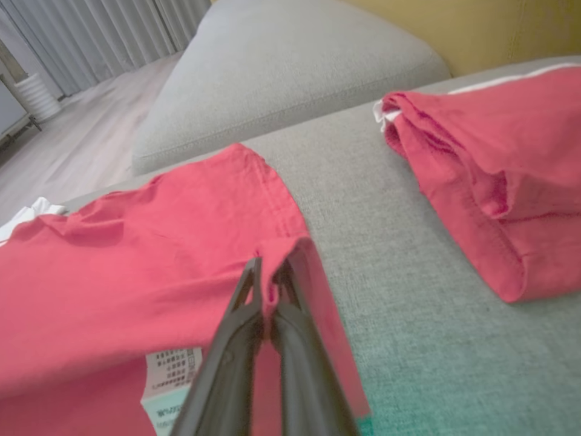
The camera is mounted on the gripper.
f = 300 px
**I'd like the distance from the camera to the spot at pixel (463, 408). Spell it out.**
eleven centimetres

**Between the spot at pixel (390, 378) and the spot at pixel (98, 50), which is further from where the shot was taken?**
the spot at pixel (98, 50)

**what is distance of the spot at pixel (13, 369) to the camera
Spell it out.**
twelve centimetres

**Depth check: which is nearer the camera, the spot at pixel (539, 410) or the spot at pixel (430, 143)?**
the spot at pixel (539, 410)

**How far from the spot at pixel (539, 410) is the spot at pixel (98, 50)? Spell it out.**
four hundred eighteen centimetres

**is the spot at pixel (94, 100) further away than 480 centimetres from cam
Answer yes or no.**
no

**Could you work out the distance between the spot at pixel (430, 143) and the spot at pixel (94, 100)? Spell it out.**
three hundred thirty-three centimetres

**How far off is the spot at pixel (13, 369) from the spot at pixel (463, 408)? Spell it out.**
nineteen centimetres

